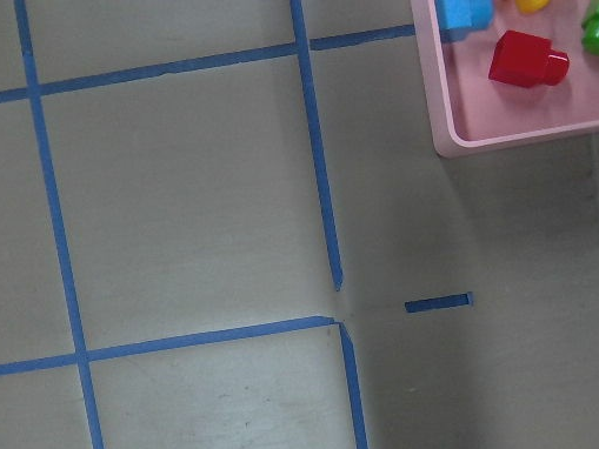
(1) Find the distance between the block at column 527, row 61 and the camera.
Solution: 43.7 cm or so.
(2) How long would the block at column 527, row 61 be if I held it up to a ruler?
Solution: 6.0 cm.
